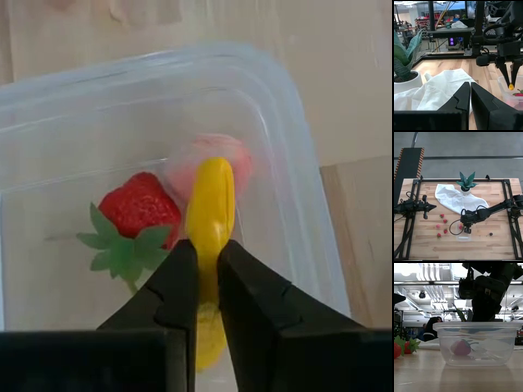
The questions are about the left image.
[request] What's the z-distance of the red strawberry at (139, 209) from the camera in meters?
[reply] 0.125
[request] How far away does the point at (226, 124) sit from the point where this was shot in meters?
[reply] 0.153
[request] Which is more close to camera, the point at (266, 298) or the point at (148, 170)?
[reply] point at (266, 298)
